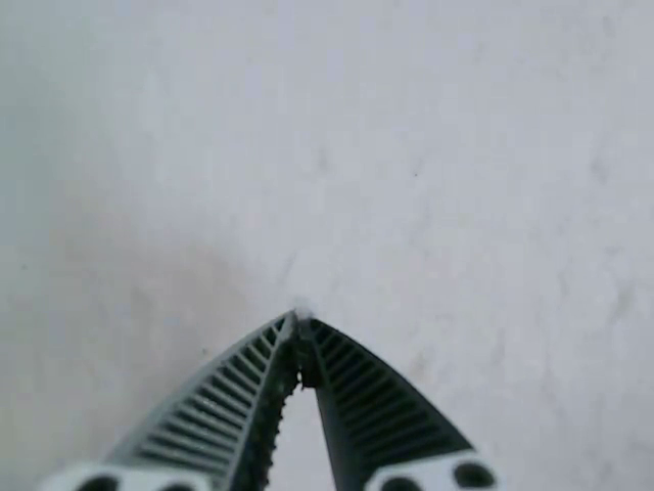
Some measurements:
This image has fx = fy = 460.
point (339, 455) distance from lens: 8.8 centimeters
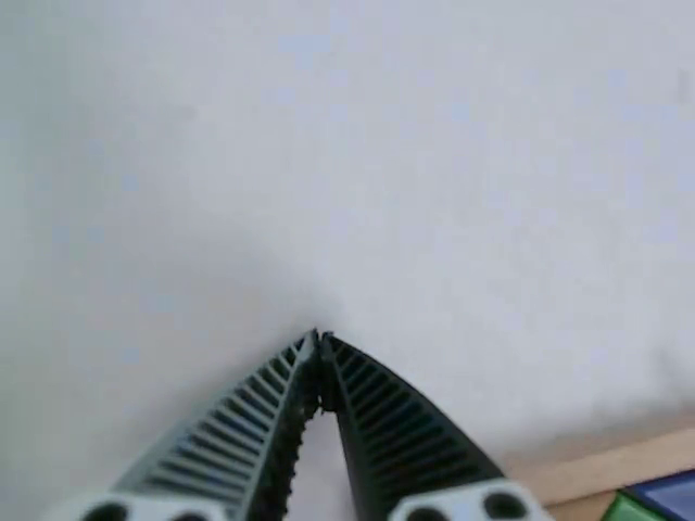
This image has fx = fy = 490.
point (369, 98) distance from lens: 12.1 centimeters
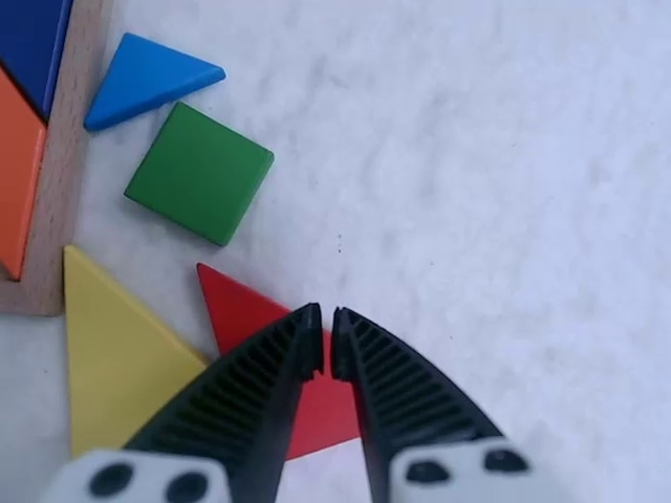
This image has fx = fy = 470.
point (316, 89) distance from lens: 16.9 centimeters
